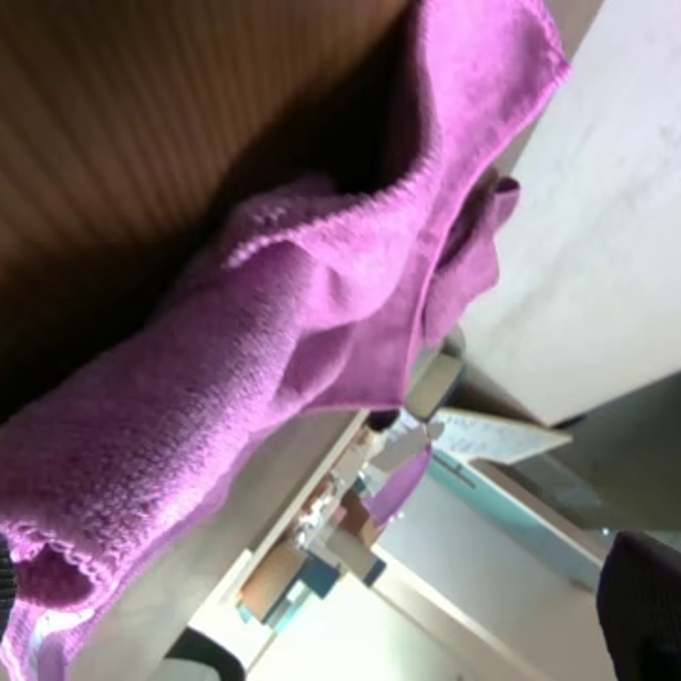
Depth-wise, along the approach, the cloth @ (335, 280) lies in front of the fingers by 9 cm.
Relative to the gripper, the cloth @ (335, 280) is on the right.
